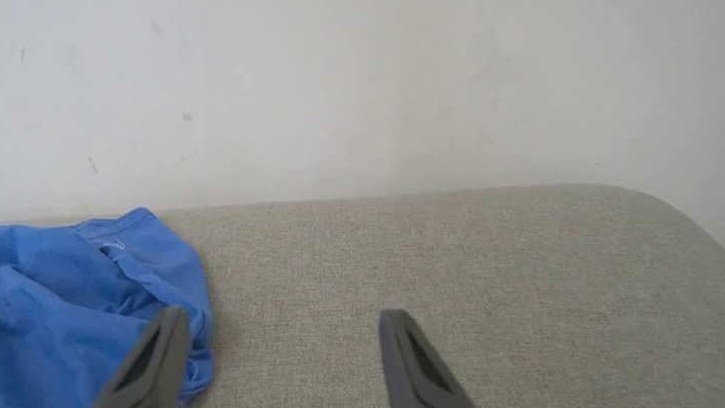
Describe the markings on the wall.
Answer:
A few small scuffs and scratches
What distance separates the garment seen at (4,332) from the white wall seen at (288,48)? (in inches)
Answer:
13.8
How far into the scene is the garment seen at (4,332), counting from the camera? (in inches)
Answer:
10.6
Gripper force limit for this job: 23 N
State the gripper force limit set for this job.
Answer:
23 N
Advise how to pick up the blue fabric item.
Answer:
Pinch a raised fold gently and lift it slowly so the fabric doesn't slip or snag.
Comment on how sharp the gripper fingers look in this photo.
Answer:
The gripper fingers look blurry and out of focus.
